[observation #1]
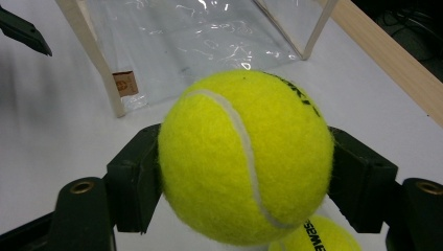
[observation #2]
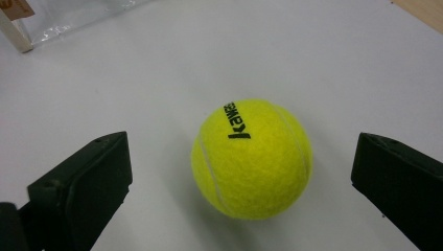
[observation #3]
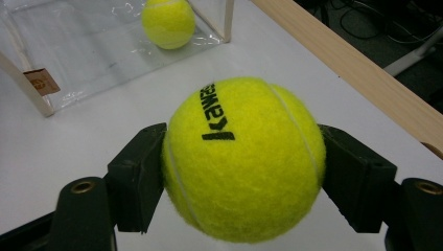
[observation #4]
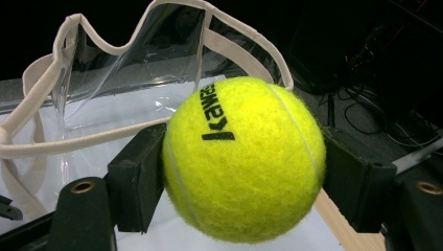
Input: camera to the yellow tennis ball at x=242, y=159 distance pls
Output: ~6.9cm
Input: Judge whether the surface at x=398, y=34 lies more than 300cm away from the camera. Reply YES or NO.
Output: NO
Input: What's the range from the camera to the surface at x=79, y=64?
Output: ~29.0cm
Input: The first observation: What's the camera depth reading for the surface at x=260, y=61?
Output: ~29.5cm
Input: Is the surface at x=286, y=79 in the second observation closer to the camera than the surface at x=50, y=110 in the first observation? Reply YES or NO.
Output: YES
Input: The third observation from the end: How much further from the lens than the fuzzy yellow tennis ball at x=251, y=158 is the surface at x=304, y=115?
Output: ~8.2cm
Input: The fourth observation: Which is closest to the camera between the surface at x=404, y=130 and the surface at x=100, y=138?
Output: the surface at x=100, y=138
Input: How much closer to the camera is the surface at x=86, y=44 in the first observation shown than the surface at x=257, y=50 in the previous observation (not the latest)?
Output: 16.6cm
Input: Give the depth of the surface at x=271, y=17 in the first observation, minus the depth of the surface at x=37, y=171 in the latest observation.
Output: 17.3cm
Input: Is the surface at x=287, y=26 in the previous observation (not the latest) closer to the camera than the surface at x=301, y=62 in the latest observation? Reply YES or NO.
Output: YES
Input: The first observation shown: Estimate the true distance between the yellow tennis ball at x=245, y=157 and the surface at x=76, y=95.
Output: ~25.3cm
